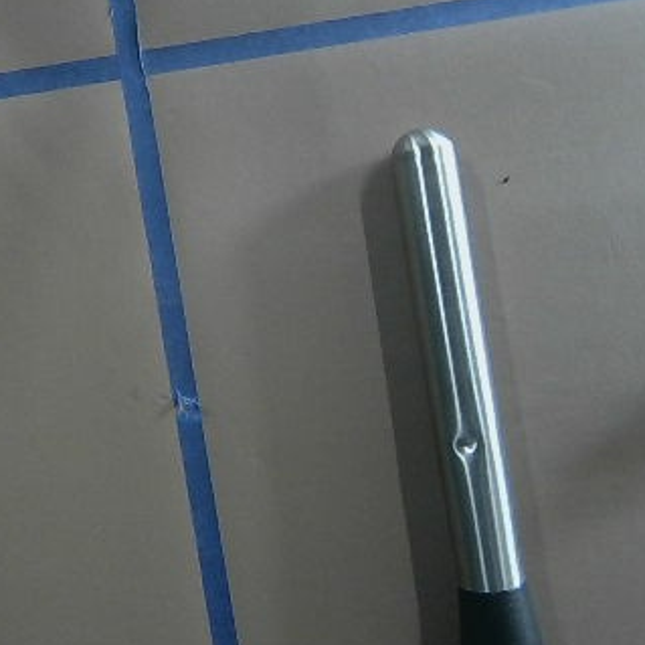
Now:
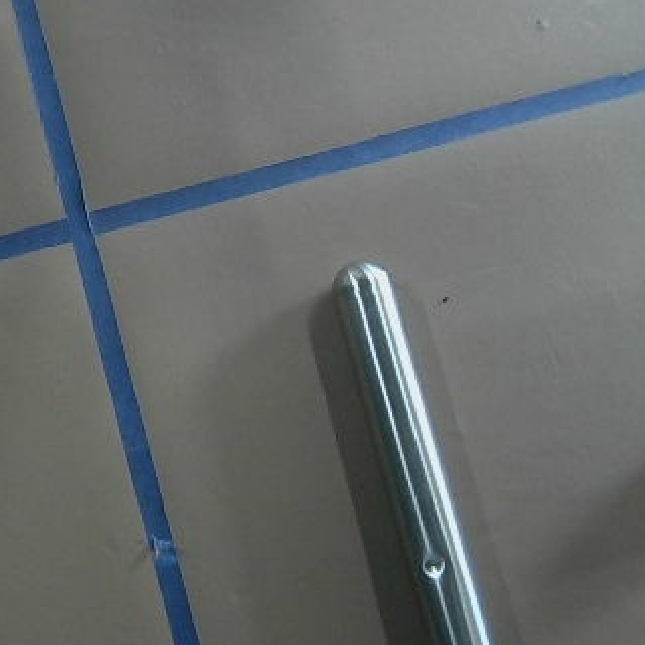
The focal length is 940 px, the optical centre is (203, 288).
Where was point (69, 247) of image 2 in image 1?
[118, 85]
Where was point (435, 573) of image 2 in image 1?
[465, 451]
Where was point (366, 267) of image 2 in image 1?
[431, 135]
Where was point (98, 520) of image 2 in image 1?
[123, 371]
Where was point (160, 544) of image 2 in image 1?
[185, 401]
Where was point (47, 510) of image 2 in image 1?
[72, 356]
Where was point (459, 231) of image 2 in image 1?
[529, 109]
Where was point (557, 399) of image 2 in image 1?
[607, 293]
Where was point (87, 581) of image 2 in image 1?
[108, 431]
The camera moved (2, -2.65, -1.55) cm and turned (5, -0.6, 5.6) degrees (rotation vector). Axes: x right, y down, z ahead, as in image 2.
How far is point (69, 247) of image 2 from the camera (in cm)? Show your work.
In image 1: (118, 85)
Lens distortion: small
With the camera's turn undone = (118, 85) rotated by (-5, 0.6, -5.6) degrees = (114, 178)
Disparity in y = 178 − 247 = -69 px
Pixels from centre = 178 − 288 = -110 px
Depth = (focal length × move down − pixels from centre × move ahead) / disparity = (940 × (-2.65) − (-110) × (-1.55)) / (-69) = (-2491 − 170.5) / (-69) = -2661.5 / (-69) = 38.6 cm
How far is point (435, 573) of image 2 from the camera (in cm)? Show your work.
In image 1: (465, 451)
Lens distortion: small
With the camera's turn undone = (465, 451) rotated by (-5, 0.6, -5.6) degrees = (500, 510)
Disparity in x = 500 − 435 = 65 px
Pixels from centre = 500 − 203 = 297 px
Depth = (focal length × move right − pixels from centre × move ahead) / disparity = (940 × 2 − 297 × (-1.55)) / 65 = (1880 − (-460.35)) / 65 = 2340.35 / 65 = 36.0 cm
